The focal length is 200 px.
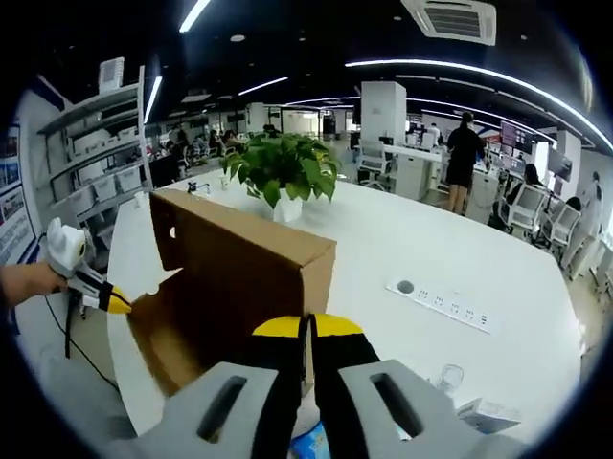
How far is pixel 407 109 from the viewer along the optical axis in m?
5.129

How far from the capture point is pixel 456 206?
2.120m

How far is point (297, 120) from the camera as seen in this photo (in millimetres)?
5322

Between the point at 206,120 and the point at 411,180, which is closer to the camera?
the point at 411,180

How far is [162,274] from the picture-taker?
425mm

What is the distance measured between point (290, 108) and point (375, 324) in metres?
6.406

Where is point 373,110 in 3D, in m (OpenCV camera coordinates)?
(1.751, -3.094, 4.565)

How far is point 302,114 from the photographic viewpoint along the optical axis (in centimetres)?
527.2

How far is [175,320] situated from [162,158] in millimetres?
2553

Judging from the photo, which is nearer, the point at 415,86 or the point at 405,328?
the point at 405,328

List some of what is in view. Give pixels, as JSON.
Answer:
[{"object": "raised lid", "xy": [239, 253]}]

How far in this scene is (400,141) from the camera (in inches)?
187.30

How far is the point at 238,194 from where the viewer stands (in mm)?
963

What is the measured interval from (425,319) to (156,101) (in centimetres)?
653.2

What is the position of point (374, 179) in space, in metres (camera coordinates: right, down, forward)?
(1.166, -0.808, 3.299)

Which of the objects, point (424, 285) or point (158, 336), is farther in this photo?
point (424, 285)

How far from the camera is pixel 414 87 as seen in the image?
160.95 inches

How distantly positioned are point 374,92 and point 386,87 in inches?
14.16
